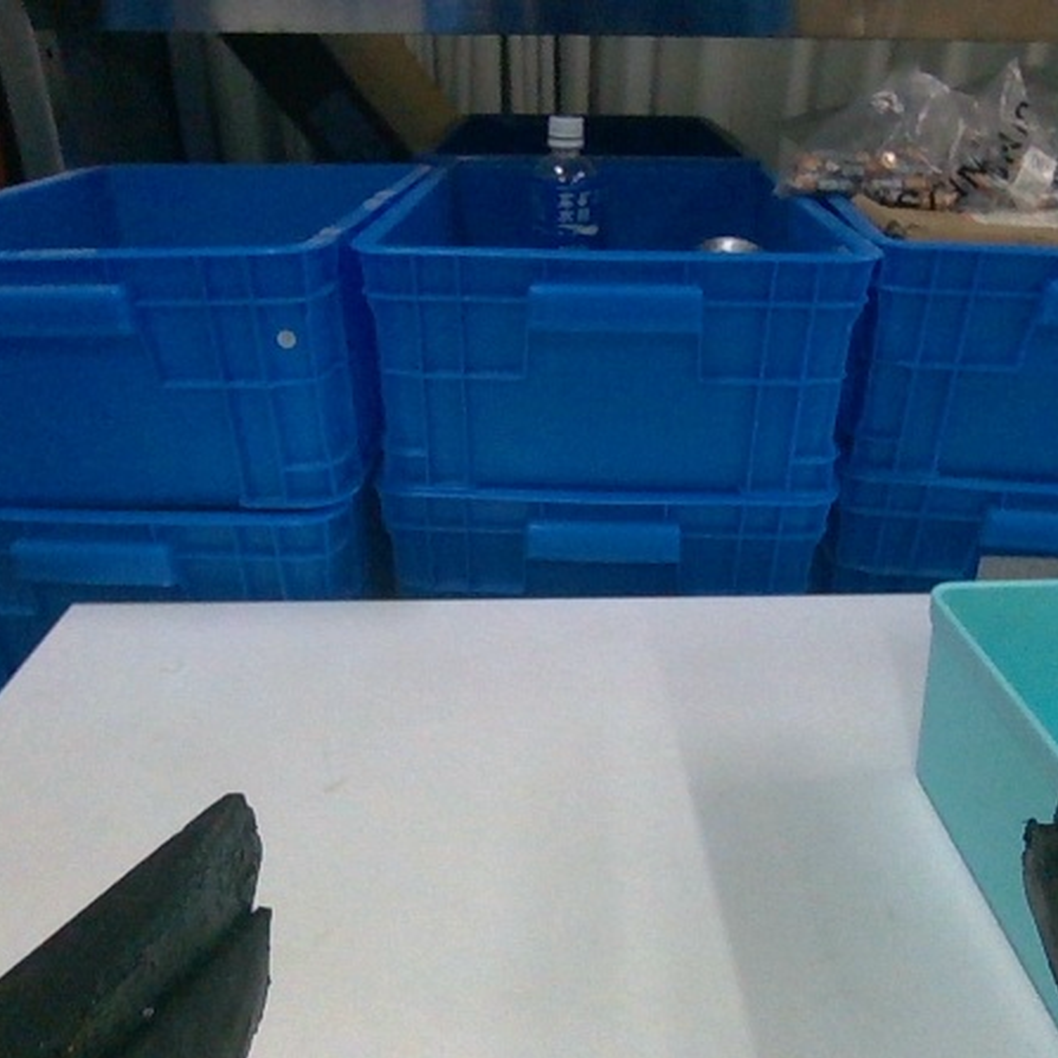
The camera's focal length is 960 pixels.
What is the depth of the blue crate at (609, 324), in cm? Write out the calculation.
Physical size ≈ 28.4 cm
Endpoints: (376, 321), (849, 328)
Apparent size = √((849 - 376)² + (328 - 321)²) = 473 px
Distance from the camera = focal length · physical size / apparent size = 960 · 28.4 / 473 = 57.6 cm
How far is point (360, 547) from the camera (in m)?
0.64
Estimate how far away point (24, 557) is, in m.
0.60
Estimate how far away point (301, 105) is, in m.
1.28
